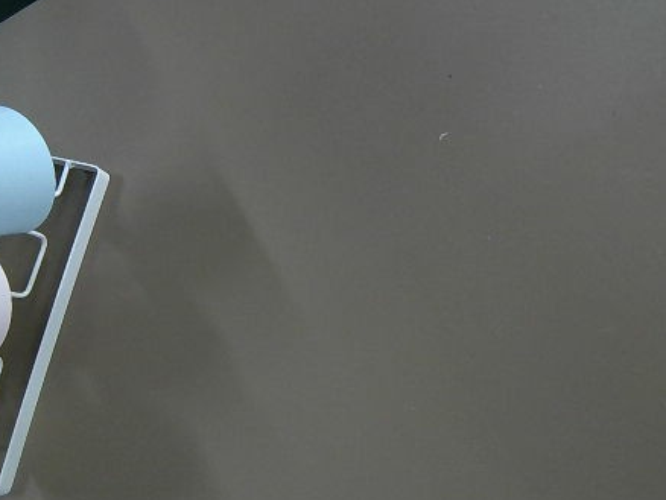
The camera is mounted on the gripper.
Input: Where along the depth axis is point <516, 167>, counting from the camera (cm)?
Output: 45.5 centimeters.
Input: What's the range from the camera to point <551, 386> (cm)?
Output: 41.6 centimeters.
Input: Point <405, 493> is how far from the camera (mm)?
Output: 418 millimeters.
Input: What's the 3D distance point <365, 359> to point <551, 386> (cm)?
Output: 11.4 centimeters.
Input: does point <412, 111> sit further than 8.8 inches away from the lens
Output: Yes.
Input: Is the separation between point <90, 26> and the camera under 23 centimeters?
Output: No.
